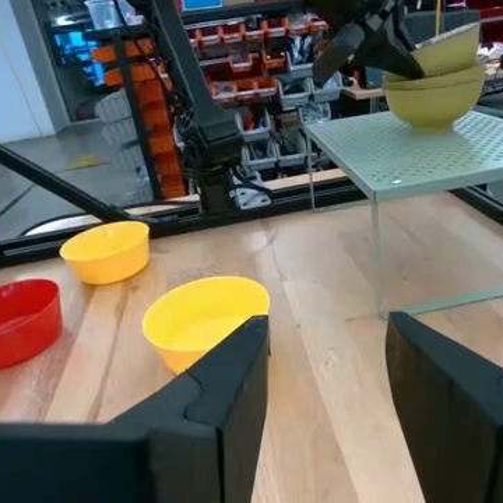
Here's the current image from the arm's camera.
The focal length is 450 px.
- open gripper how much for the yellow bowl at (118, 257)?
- approximately 4.0 inches
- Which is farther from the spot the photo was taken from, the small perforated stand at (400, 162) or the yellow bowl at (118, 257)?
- the yellow bowl
